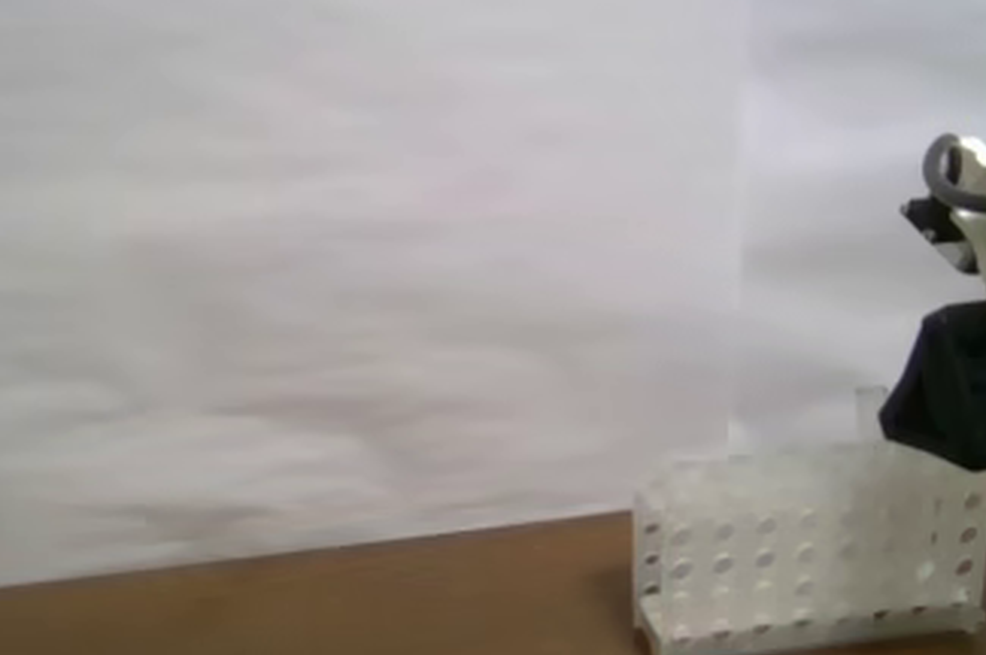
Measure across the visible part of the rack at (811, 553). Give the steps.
Real span ≈ 10.8 cm
Edges: (801, 443), (829, 644)
Span in pixels = √((829 − 801)² + (644 − 443)²) = 203 px
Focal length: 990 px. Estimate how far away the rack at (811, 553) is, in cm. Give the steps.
Depth = focal length × real span / span in pixels = 990 × 10.8 / 203 = 52.7 cm
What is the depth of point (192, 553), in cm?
65.9
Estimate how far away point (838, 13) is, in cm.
59.7
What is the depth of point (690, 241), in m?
0.63
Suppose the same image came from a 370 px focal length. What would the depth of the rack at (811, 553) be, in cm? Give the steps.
Depth = focal length × real span / span in pixels = 370 × 10.8 / 203 = 19.7 cm
